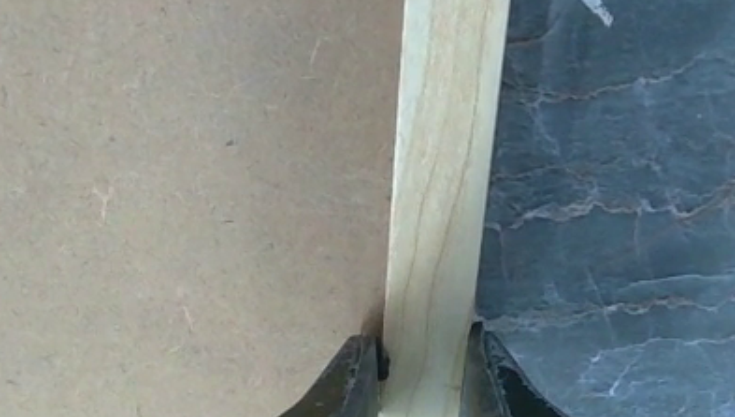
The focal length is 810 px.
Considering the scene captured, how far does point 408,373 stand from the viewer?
15.0 centimetres

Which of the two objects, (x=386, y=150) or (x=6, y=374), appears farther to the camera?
(x=6, y=374)

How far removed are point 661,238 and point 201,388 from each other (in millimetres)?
95

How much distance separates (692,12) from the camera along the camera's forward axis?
12.6cm

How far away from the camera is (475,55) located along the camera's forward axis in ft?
0.413

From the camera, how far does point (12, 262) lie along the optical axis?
16.1 cm

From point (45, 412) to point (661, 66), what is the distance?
141 millimetres

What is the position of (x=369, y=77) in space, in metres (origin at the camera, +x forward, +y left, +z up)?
(0.133, -0.001, 0.021)

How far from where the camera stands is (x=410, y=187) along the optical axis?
136 millimetres

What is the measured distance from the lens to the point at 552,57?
133 mm

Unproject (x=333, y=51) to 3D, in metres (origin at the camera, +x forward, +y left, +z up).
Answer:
(0.133, 0.005, 0.025)

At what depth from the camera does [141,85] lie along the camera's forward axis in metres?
0.141

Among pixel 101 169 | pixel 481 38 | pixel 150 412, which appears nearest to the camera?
pixel 481 38

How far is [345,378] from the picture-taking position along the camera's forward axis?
11.4 centimetres

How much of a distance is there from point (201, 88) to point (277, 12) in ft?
0.063

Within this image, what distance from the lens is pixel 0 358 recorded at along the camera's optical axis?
0.171 meters

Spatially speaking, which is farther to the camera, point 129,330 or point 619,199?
point 129,330

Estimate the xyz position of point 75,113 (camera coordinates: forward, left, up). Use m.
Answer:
(0.145, 0.050, 0.016)

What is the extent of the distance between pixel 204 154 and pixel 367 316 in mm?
42

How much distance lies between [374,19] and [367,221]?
0.115 feet

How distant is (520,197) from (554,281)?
0.018m

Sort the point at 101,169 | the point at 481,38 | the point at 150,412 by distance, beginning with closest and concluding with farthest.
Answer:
the point at 481,38, the point at 101,169, the point at 150,412
